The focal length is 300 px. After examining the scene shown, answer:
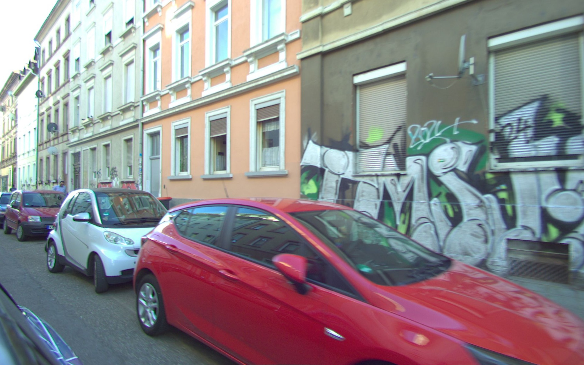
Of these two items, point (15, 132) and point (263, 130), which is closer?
point (263, 130)

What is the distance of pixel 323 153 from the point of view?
22.4 ft

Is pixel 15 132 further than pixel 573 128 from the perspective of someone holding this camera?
Yes

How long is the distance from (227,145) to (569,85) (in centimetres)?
754

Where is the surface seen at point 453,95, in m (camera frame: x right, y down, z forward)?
(2.80, -1.41, 5.12)

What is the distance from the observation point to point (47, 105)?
25010 mm

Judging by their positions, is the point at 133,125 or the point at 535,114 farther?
the point at 133,125

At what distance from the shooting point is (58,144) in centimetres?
2219

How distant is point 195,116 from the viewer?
33.7 ft

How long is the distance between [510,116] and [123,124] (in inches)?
577

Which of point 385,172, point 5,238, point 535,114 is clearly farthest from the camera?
point 5,238

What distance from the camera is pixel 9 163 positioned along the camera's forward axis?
124ft

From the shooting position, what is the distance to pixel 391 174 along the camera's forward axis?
579 cm

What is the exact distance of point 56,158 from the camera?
23.1m

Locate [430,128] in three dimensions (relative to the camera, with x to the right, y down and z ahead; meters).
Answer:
(2.51, -0.91, 5.34)

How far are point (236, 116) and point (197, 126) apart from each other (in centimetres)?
204

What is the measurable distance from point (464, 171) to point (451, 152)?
0.38 meters

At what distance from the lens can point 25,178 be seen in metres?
30.8

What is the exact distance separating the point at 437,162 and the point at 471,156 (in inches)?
20.4

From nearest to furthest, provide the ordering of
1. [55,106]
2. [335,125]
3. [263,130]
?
1. [335,125]
2. [263,130]
3. [55,106]

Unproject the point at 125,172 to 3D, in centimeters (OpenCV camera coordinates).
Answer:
(-768, -39, 1439)

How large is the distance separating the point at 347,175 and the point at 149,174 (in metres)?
9.59

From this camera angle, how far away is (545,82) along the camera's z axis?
4497 millimetres
